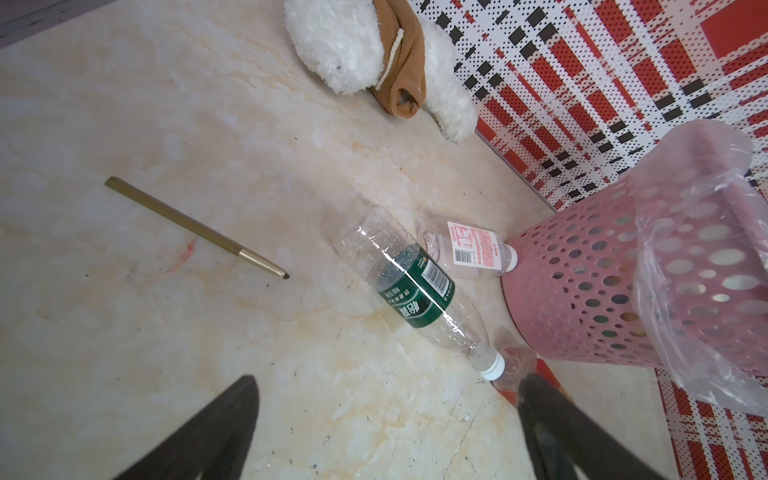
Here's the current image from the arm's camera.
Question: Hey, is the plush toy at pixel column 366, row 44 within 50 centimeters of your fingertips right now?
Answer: yes

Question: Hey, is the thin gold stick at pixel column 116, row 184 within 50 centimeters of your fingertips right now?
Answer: yes

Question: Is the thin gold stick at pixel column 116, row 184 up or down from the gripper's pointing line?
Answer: up

